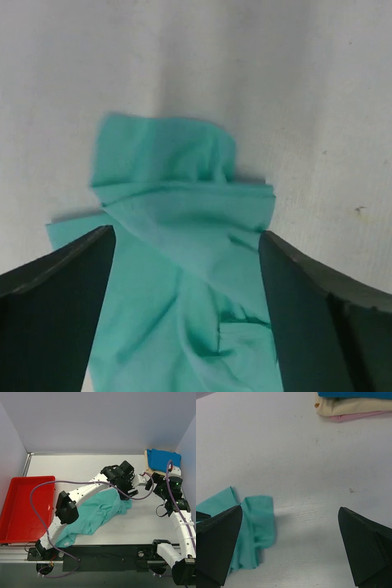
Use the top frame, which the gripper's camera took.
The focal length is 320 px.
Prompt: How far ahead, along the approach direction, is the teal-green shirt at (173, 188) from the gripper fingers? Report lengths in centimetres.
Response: About 10.2 cm.

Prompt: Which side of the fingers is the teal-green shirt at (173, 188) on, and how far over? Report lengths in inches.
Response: For the teal-green shirt at (173, 188): 0.6 in to the left.

